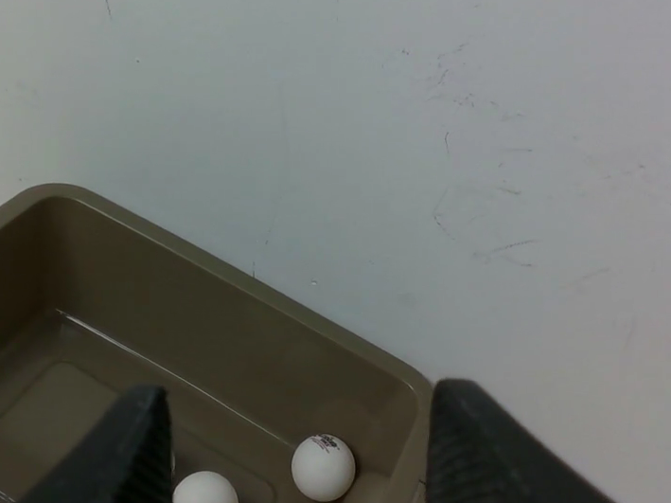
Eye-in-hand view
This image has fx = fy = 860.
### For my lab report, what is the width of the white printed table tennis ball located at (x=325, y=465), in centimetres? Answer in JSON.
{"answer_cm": 3.9}

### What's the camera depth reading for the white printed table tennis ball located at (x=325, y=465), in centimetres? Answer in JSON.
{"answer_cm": 52.7}

